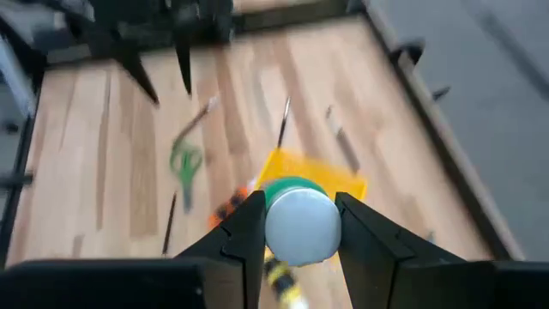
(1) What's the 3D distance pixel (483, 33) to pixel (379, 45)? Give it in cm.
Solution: 175.5 cm
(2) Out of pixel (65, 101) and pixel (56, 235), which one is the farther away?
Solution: pixel (65, 101)
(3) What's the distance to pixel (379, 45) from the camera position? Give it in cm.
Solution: 61.0 cm
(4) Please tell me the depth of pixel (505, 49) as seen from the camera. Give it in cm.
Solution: 176.1 cm
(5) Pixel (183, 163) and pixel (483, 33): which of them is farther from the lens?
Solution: pixel (483, 33)
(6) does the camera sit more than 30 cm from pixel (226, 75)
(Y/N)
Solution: Y
